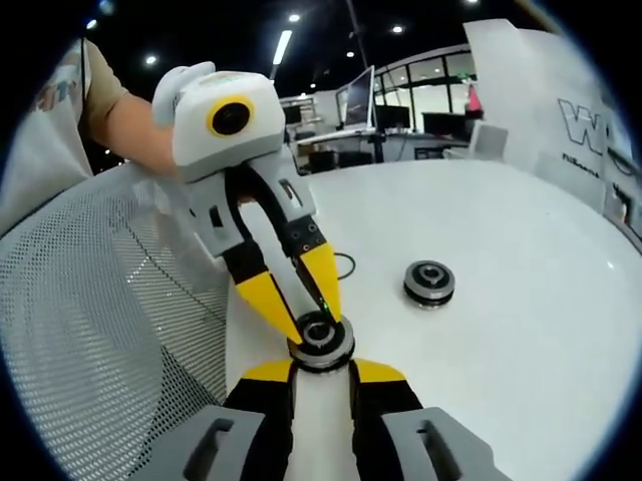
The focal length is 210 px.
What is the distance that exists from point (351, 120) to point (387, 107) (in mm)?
1948

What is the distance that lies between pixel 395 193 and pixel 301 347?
0.337 metres

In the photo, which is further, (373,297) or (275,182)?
(373,297)

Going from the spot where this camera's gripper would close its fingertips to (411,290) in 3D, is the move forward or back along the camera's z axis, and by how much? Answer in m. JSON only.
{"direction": "forward", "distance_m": 0.022}

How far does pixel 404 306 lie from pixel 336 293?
65 millimetres

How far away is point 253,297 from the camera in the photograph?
4.43 inches

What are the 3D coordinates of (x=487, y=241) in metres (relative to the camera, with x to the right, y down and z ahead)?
(0.205, -0.018, 0.208)

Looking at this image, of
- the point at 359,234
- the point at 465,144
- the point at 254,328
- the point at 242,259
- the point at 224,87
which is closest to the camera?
the point at 224,87

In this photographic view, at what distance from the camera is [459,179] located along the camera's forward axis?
17.09 inches

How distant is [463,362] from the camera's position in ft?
0.338

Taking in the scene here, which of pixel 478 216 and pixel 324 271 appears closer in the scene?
pixel 324 271

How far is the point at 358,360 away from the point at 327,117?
4.783 metres

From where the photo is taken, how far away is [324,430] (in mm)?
86

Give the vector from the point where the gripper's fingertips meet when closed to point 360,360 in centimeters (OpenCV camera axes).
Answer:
(1.6, -0.7, -2.5)

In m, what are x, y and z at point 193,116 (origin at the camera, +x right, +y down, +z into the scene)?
(-0.062, -0.066, 0.070)

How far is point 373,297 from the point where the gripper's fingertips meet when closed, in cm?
6.3

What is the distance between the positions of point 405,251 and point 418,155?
2073 mm

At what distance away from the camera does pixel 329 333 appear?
0.396ft

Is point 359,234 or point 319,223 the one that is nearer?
point 359,234

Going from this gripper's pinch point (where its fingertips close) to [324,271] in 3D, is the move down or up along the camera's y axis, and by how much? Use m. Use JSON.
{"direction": "up", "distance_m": 0.052}

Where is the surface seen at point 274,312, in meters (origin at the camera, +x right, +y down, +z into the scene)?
(-0.028, 0.032, 0.115)

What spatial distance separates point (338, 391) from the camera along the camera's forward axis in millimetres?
107

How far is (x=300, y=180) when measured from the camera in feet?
0.438

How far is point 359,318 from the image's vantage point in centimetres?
15.2

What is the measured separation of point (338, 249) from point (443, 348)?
5.93 inches

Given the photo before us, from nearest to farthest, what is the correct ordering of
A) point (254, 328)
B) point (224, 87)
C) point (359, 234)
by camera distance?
point (224, 87)
point (254, 328)
point (359, 234)

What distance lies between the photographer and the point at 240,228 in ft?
0.391
